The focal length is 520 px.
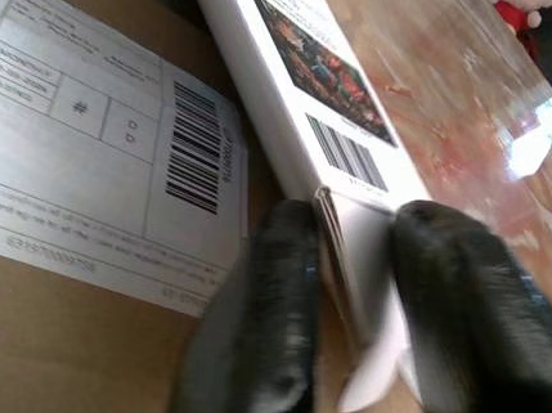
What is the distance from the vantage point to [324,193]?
10.3 cm

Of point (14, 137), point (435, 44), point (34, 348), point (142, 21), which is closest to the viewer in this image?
point (34, 348)

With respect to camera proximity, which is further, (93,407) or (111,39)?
(111,39)

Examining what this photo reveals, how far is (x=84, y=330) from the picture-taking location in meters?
0.090

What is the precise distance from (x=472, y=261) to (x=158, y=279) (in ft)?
0.203

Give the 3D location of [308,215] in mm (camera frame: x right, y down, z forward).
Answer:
(6, 2, 92)

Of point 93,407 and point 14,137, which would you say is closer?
point 93,407

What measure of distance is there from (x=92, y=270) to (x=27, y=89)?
4.5 centimetres

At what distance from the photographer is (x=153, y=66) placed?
0.149 m

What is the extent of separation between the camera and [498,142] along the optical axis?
382 millimetres

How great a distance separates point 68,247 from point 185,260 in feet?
0.083

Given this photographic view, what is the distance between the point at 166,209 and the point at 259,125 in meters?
0.030

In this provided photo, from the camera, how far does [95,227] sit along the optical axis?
0.104 m

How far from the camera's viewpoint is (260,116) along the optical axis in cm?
12.9

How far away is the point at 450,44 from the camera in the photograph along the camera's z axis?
1.452 ft

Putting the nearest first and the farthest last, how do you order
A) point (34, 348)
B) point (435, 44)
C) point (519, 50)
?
point (34, 348), point (435, 44), point (519, 50)

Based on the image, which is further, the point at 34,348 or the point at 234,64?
the point at 234,64

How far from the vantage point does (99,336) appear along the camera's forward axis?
0.091m

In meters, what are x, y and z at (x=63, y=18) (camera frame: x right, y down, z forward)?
(-0.055, -0.048, 0.137)

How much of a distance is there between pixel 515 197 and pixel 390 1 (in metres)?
0.167

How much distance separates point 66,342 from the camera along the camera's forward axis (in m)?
0.086

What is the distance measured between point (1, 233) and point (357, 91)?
11.3 cm

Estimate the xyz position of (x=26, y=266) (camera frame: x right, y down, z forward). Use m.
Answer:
(-0.043, 0.010, 0.090)
